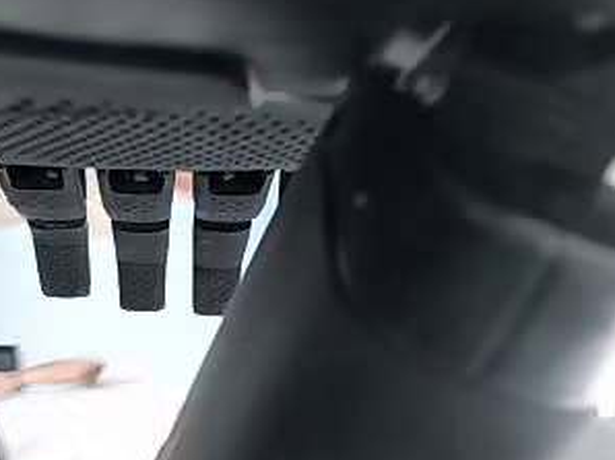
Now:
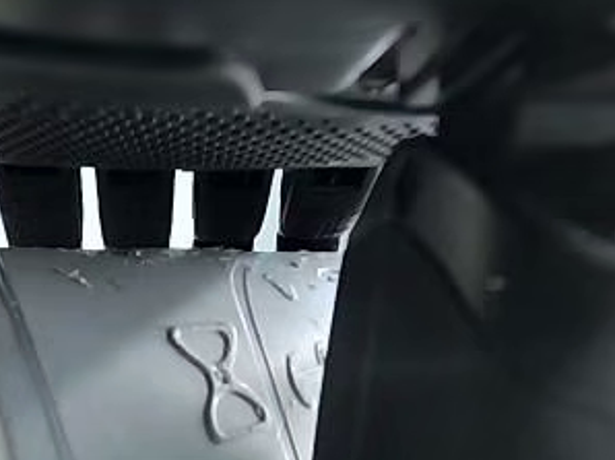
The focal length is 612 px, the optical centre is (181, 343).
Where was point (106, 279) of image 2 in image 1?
moved
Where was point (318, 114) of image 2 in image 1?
on the gripper
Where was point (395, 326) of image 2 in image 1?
moved
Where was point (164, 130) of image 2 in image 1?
on the gripper
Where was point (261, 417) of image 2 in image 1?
out of view
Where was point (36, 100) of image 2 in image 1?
on the gripper
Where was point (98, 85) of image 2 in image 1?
on the gripper
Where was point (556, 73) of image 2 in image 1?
on the gripper
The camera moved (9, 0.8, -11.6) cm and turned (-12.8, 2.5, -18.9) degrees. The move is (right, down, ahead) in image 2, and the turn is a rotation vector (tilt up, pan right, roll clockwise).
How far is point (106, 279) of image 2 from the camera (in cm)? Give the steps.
Match in image 1: it moved, so can't triangulate
Estimated depth ≈ 7.9 cm
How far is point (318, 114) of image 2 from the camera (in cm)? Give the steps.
Match in image 1: it moves with the camera, so can't triangulate
Estimated depth ≈ 6.1 cm
